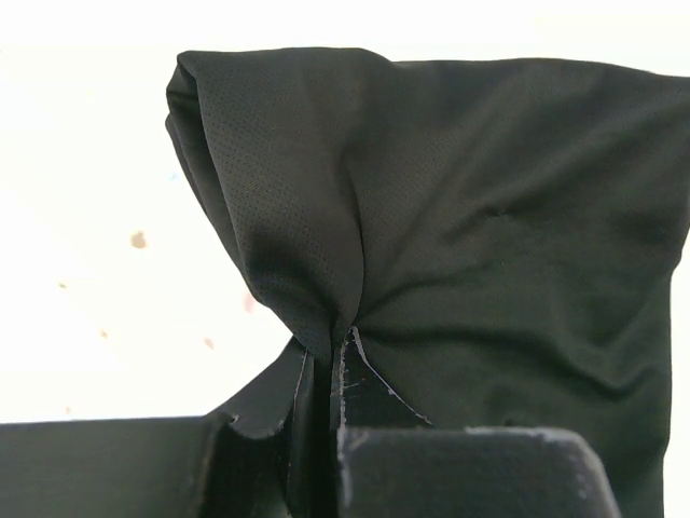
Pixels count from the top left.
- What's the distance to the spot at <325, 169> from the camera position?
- around 0.150 meters
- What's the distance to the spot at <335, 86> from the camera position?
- around 0.163 meters
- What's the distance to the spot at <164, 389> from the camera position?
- around 0.234 meters
